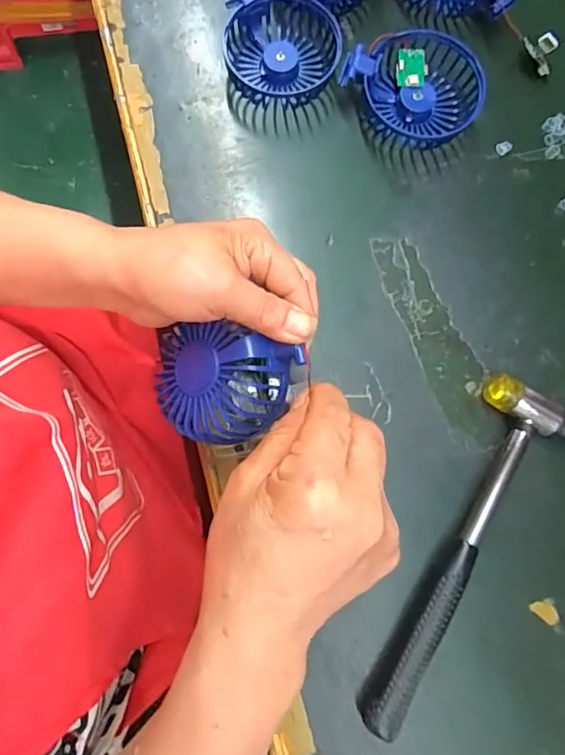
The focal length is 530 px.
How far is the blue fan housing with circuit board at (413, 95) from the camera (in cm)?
41.6
